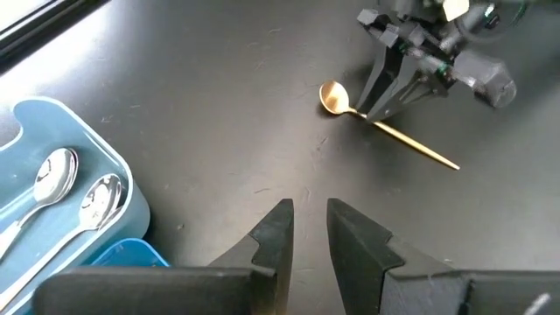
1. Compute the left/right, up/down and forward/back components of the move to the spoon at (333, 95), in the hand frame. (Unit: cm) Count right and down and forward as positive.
(5.1, -1.2, 25.2)
